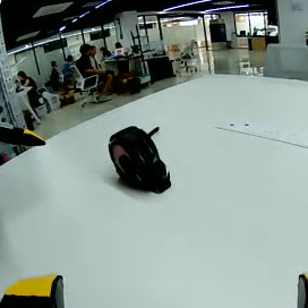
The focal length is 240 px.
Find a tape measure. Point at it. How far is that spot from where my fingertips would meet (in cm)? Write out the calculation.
Where the fingertips would meet: pixel (189, 274), depth ≈ 12.5 cm
Tape measure: pixel (139, 160), depth ≈ 33.4 cm
Forward = object depth - fingertip depth = 33.4 - 12.5 = 20.9 cm
Right of the fingertips ≈ -6.4 cm
Down from the fingertips ≈ -6.9 cm
Straight-line distance = sqrt(forward^2 + right^2 + down^2) = sqrt(20.9^2 + (-6.4)^2 + (-6.9)^2) = 22.9 cm
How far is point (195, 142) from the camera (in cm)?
47.8
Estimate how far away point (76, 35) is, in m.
5.19
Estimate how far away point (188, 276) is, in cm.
21.9
